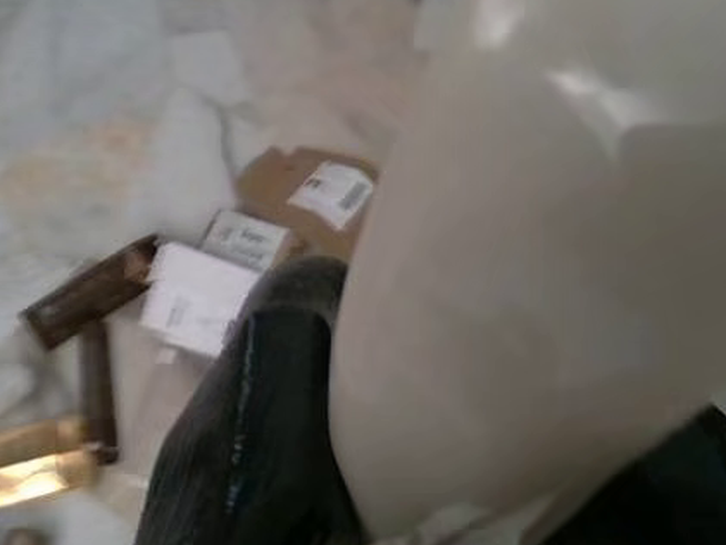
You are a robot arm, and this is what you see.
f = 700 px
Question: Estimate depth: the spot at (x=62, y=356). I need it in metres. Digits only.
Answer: 0.847

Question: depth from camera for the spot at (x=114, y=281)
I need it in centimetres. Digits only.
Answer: 86.1

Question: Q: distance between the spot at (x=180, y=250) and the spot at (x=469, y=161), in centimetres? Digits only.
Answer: 81.7

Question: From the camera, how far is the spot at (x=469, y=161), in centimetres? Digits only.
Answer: 6.9

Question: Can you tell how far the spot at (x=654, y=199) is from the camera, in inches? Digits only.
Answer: 2.5

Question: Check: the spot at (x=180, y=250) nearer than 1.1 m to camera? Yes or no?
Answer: Yes.

